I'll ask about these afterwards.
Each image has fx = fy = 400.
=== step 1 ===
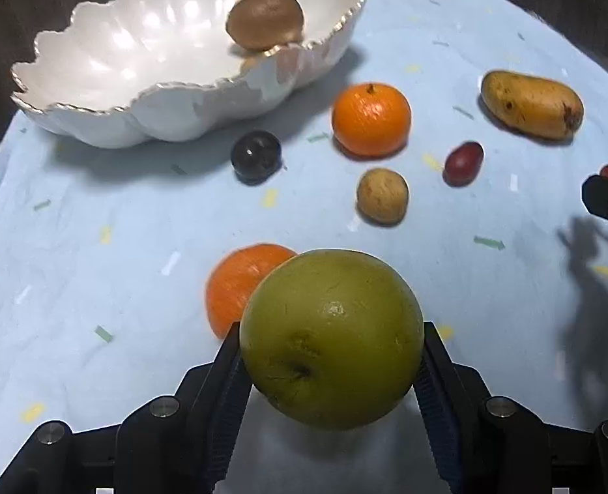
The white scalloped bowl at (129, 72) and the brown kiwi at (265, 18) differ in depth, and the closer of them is the brown kiwi.
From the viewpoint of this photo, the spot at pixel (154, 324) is seventeen centimetres away.
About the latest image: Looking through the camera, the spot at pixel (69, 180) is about twenty-four centimetres away.
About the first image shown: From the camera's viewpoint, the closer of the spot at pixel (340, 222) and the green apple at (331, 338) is the green apple at (331, 338).
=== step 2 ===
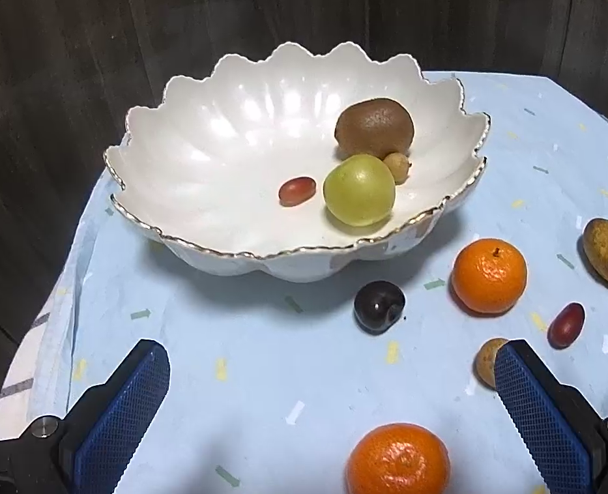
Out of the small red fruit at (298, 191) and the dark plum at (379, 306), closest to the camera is the dark plum.
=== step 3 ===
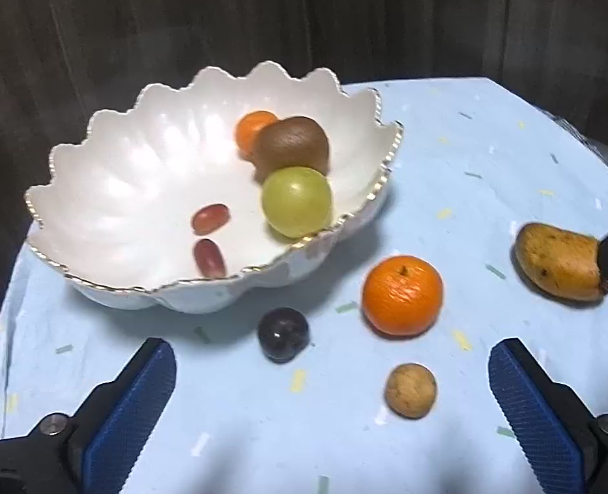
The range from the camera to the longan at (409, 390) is eighteen centimetres.
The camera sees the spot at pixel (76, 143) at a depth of forty-nine centimetres.
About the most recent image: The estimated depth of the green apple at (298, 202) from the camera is twenty-five centimetres.
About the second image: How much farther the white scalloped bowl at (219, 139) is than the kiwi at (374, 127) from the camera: seven centimetres.
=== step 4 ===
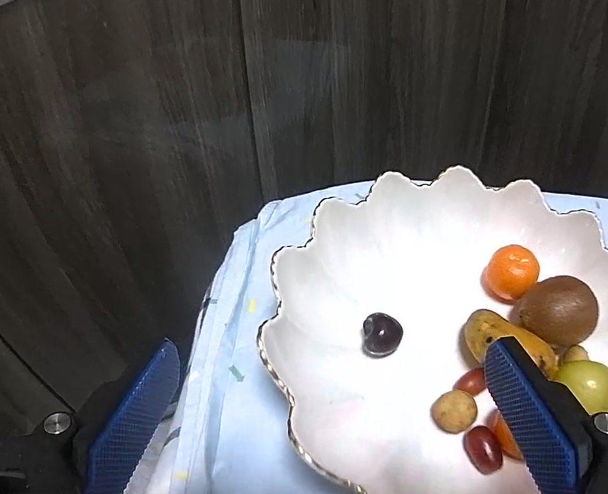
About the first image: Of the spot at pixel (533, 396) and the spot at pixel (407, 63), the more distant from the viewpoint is the spot at pixel (407, 63).
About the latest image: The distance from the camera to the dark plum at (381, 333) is twenty-six centimetres.
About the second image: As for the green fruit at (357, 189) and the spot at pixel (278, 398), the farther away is the green fruit at (357, 189).
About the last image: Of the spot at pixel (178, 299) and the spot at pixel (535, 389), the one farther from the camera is the spot at pixel (178, 299).
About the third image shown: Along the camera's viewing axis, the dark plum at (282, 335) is twenty-one centimetres out.
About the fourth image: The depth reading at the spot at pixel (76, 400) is fifty-two centimetres.
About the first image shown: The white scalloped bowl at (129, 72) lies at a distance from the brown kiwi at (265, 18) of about fourteen centimetres.
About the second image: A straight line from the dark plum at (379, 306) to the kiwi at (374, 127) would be fifteen centimetres long.
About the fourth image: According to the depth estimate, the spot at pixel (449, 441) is twenty-two centimetres from the camera.
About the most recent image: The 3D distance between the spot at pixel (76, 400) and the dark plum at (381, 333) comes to fifty-two centimetres.
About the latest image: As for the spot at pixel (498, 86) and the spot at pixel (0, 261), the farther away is the spot at pixel (498, 86).
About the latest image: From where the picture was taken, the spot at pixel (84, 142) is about thirty-four centimetres away.
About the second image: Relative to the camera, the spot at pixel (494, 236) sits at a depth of twenty-seven centimetres.
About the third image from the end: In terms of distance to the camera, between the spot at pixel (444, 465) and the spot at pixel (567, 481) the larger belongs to the spot at pixel (444, 465).
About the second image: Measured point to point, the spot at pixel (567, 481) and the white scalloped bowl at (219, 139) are thirty-six centimetres apart.
